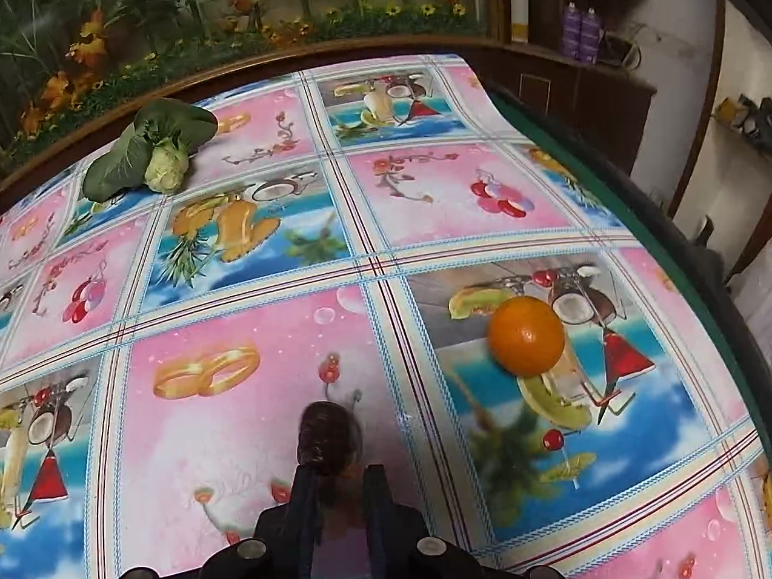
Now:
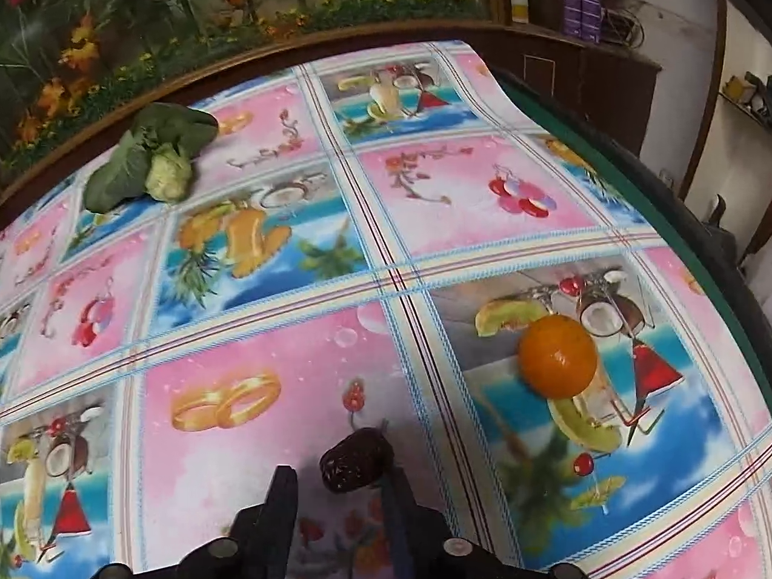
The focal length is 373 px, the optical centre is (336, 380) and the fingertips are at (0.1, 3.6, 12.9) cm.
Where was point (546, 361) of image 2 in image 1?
[513, 338]
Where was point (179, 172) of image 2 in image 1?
[176, 164]
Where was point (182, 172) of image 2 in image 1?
[179, 165]
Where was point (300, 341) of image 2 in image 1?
[281, 318]
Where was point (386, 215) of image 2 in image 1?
[370, 210]
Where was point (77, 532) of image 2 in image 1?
[54, 497]
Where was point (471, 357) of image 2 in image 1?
[444, 337]
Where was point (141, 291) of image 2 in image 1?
[133, 272]
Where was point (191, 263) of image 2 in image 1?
[182, 248]
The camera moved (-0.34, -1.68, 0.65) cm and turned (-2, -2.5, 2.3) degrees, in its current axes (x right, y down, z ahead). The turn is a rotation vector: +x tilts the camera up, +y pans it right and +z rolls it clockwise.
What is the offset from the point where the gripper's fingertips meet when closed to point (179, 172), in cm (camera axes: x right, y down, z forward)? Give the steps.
Match in image 1: (176, 164)
Lens distortion: too large to triangulate
Depth by eye ≈ 24.6 cm
Right of the camera ≈ -12.6 cm
Down from the camera ≈ -16.8 cm
From the fingertips = (right, down, depth) − fingertips = (-12.6, -16.8, 24.6) − (0.1, 3.6, 12.9) = (-12.7, -20.4, 11.7) cm
Would closing now pinch that exact spot? no
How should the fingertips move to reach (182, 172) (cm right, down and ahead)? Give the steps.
Match in image 1: (179, 165)
Lens distortion: too large to triangulate
Depth by eye ≈ 24.9 cm
Right of the camera ≈ -12.5 cm
Down from the camera ≈ -16.8 cm
From the fingertips = (right, down, depth) − fingertips = (-12.5, -16.8, 24.9) − (0.1, 3.6, 12.9) = (-12.6, -20.4, 12.0) cm
Would closing now pinch that exact spot? no
